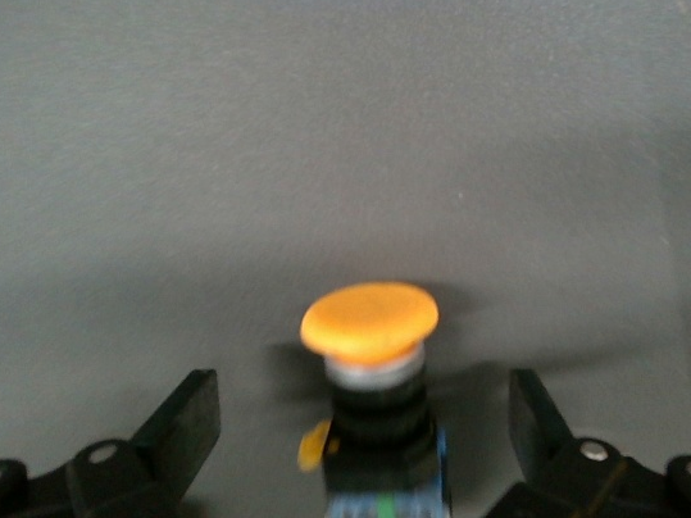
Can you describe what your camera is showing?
A push button with an orange-yellow mushroom-shaped top and a black body sits between two black gripper fingers, against a plain grey surface.
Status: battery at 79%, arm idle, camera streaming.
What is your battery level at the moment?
79%
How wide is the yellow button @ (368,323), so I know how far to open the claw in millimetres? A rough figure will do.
40 millimetres wide.
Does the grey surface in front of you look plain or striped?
Plain, without stripes
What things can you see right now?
A mushroom-head push button, two black gripper fingers and a grey surface
